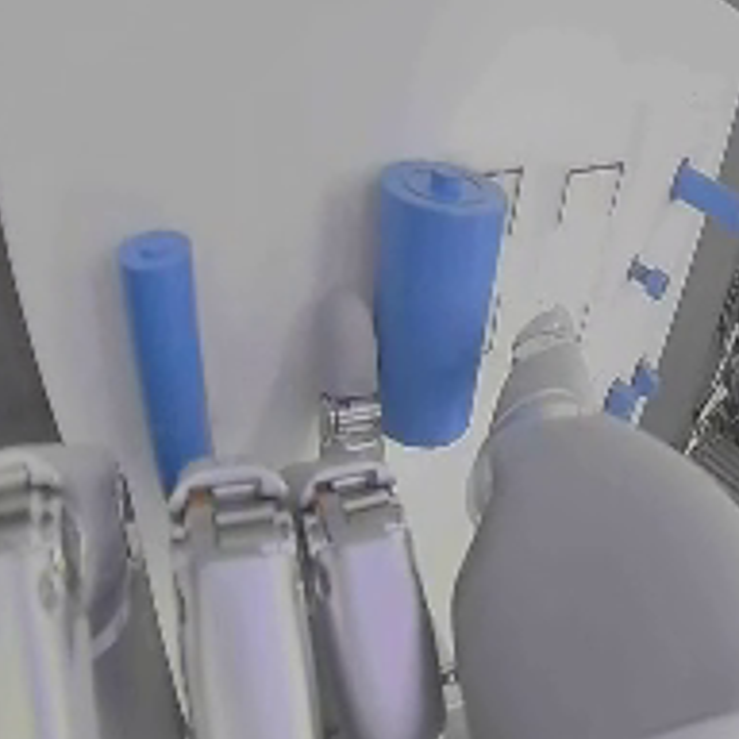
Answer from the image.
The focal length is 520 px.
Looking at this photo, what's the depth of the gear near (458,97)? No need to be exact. gear not found
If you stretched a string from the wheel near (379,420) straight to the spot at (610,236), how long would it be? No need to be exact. no wheel in view
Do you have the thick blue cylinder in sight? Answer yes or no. yes
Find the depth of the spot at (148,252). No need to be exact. 9 cm
